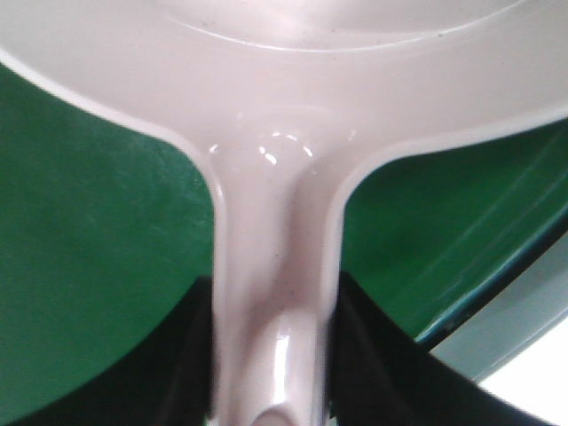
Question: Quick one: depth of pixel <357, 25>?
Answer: 13.8 cm.

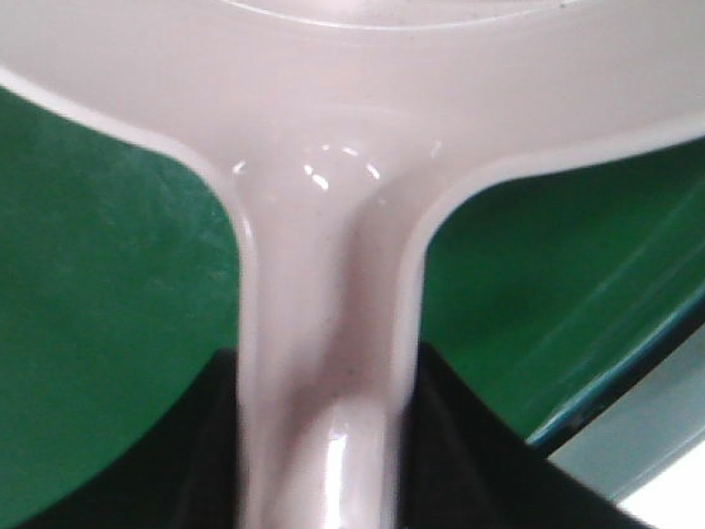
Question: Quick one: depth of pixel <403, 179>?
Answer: 10.9 cm.

